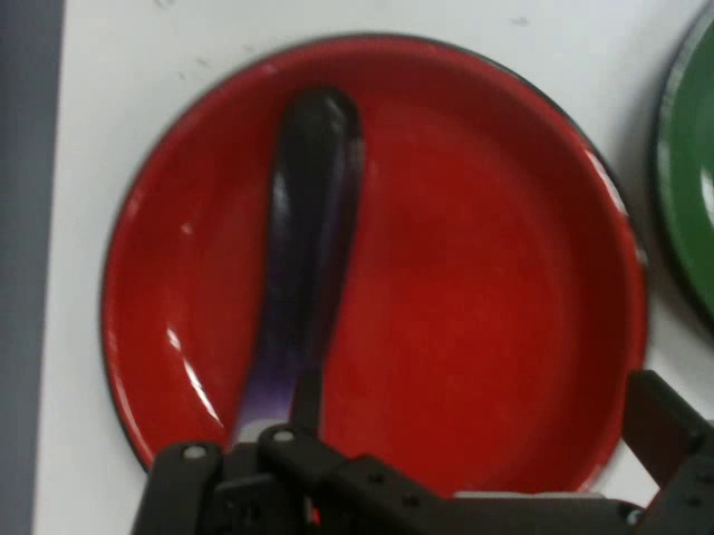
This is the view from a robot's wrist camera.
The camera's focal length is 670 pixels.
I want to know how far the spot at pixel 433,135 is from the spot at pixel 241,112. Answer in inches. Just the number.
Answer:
3.7
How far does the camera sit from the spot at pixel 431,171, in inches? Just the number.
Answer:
13.0
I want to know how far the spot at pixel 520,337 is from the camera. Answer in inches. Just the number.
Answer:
12.3
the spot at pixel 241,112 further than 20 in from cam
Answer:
no
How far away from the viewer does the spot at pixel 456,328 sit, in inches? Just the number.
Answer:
12.6
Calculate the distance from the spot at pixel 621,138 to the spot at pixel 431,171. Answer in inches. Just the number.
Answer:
3.5
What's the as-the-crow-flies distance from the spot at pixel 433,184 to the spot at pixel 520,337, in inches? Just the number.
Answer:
3.3
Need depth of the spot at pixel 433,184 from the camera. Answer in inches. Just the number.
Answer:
13.0
